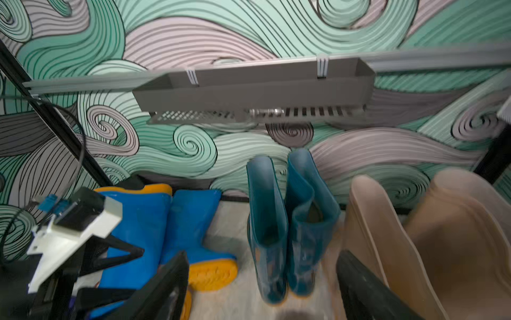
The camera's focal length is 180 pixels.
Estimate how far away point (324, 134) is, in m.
0.465
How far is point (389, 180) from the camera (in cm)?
49.9
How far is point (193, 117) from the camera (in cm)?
33.8
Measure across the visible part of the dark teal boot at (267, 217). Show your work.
True size ~ 28.3 cm
Opposite edges: (267, 157), (268, 303)
Apparent size = sqrt((268 - 267)**2 + (303 - 157)**2) = 146 px
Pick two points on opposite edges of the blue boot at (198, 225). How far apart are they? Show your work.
True size ~ 27.6 cm
Opposite edges: (198, 190), (198, 290)
Apparent size = 290 - 190 = 100 px
